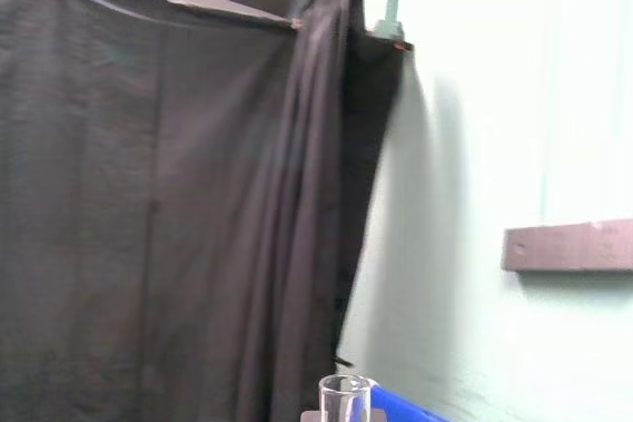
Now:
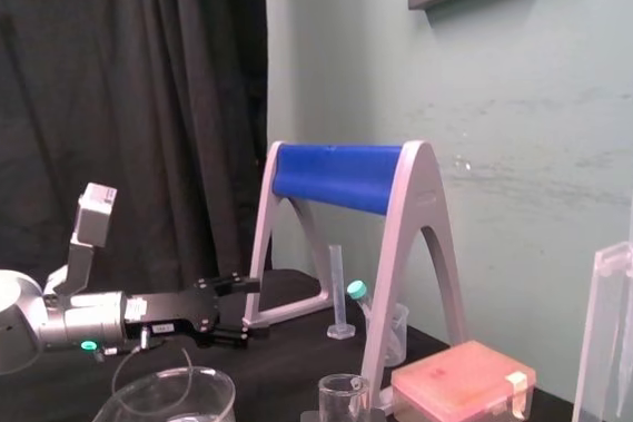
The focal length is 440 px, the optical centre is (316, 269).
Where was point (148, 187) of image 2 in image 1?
[222, 360]
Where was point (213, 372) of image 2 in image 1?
out of view
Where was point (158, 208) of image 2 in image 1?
[225, 383]
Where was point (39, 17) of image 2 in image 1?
[181, 205]
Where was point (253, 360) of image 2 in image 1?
out of view
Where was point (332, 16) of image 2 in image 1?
[425, 248]
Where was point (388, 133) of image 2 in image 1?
[465, 367]
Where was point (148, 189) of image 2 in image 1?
[221, 363]
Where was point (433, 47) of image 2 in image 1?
[522, 305]
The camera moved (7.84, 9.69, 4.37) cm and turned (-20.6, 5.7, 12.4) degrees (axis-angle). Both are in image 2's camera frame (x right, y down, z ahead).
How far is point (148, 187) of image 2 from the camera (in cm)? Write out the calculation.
Same point in image 1: (222, 360)
Lens distortion: small
Corrected for the turn = (222, 360) rotated by (20.6, -5.7, -12.4) degrees = (182, 225)
Shift in y = 225 - 187 = 38 px
Pixels from centre = 225 - 269 = -44 px
Depth = (focal length * move down - pixels from centre * move ahead) / shift = (440 * 9.69 - (-44) * 4.37) / 38 = (4263.6 - (-192.28)) / 38 = 4455.88 / 38 = 117.3 cm
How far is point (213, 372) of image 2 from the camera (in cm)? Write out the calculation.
Same point in image 1: out of view, so can't triangulate
Depth: about 33.9 cm
